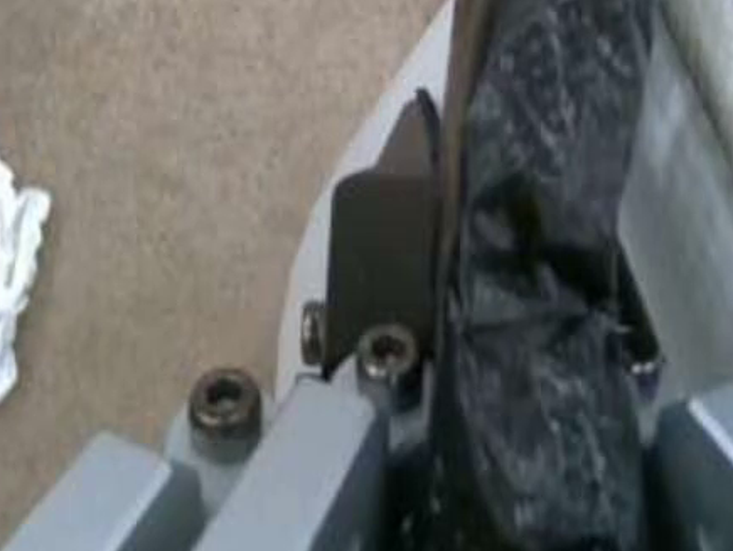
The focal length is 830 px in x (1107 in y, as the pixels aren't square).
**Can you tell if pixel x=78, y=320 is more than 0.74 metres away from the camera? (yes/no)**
no

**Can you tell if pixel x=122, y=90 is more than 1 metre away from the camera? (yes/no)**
no

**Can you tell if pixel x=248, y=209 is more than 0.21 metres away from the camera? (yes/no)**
yes

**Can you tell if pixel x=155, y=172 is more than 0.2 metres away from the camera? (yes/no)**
yes

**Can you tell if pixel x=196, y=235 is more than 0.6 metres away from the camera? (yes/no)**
no

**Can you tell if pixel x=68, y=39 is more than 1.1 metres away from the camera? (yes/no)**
no

